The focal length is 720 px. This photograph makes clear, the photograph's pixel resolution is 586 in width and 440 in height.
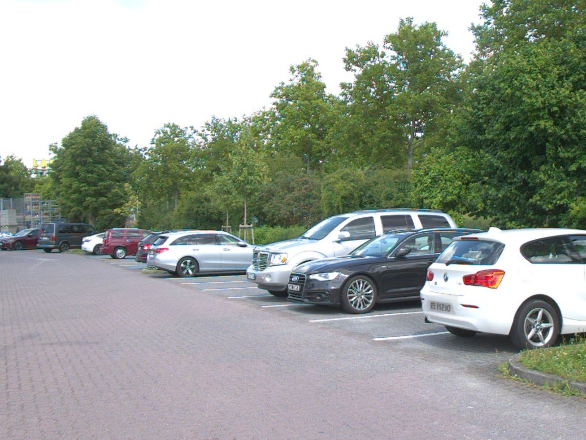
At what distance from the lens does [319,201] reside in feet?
124

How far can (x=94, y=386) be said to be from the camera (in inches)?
290

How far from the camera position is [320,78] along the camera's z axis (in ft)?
194

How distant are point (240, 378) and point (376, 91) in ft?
130

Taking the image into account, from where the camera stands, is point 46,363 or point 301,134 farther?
point 301,134

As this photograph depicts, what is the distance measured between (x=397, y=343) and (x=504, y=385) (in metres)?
2.89

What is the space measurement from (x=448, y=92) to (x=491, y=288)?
3617cm

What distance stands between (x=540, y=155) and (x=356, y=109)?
22531 millimetres

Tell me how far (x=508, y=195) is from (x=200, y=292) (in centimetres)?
938

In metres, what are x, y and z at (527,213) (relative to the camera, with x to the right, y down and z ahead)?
(6.91, -0.19, 20.87)

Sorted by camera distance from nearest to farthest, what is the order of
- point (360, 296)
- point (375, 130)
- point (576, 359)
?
1. point (576, 359)
2. point (360, 296)
3. point (375, 130)

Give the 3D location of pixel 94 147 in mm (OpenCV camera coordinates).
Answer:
(-15670, -5494, 58812)

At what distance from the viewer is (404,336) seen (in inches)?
401

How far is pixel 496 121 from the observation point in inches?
845

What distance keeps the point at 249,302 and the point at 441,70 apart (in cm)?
3066

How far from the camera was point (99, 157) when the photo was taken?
59062 millimetres

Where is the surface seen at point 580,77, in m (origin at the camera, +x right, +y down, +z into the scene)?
(8.39, -3.96, 20.54)

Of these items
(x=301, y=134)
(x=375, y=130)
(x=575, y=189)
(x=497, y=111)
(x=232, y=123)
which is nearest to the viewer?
(x=575, y=189)

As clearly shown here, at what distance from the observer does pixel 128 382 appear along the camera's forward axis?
757 cm

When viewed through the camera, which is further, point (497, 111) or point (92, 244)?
point (92, 244)

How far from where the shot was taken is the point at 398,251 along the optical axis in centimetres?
1346

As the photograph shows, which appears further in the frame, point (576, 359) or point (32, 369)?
point (32, 369)

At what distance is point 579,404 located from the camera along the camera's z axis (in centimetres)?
611
